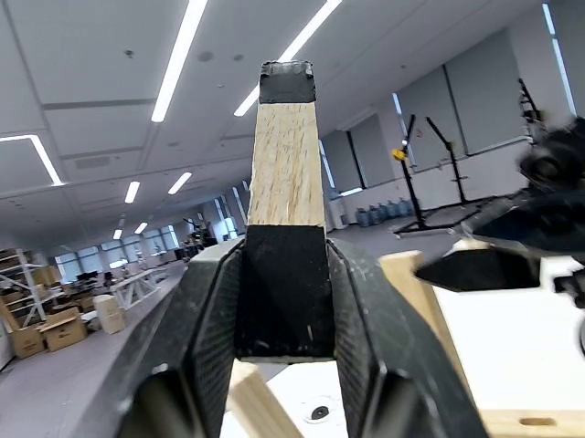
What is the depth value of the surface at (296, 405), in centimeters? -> Roughly 44.2 centimeters.
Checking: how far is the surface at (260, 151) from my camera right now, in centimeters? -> Roughly 11.3 centimeters.
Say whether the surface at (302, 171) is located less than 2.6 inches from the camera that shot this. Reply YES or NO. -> NO.
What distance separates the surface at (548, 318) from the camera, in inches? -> Roughly 17.8 inches.
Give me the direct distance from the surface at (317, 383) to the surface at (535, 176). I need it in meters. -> Roughly 0.439 meters.
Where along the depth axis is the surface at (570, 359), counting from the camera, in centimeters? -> Roughly 36.0 centimeters.
